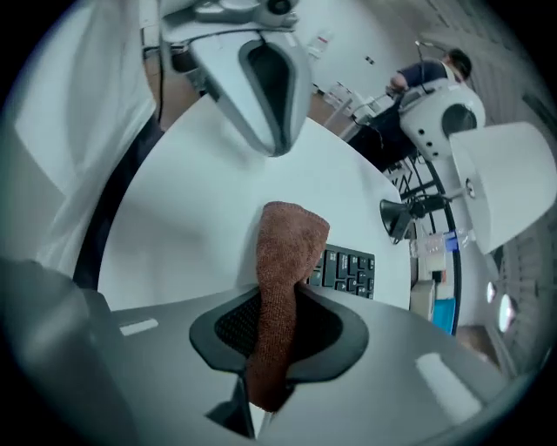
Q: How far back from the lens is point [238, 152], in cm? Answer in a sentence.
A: The z-distance from the camera to point [238, 152] is 14.4 centimeters.
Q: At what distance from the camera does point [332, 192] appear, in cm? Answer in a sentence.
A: Along the camera's viewing axis, point [332, 192] is 19.4 centimeters out.
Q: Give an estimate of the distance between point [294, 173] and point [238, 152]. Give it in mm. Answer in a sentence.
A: The direct distance between point [294, 173] and point [238, 152] works out to 77 millimeters.
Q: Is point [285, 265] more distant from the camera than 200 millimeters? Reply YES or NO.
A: NO
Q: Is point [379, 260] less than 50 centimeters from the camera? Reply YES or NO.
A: YES
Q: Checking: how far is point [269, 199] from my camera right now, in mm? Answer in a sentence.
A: The camera is separated from point [269, 199] by 144 millimeters.
